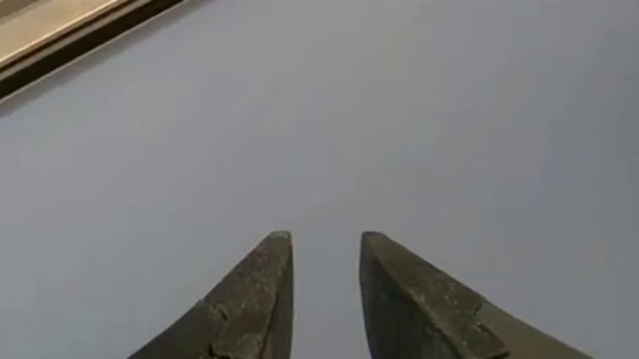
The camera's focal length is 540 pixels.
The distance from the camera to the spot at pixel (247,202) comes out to 0.395 m.
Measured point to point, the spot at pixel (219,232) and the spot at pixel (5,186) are 0.179 m apart.
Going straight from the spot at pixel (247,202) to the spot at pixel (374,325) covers 0.309 m.
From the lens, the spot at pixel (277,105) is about 0.430 m away.
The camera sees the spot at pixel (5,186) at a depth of 0.404 m.
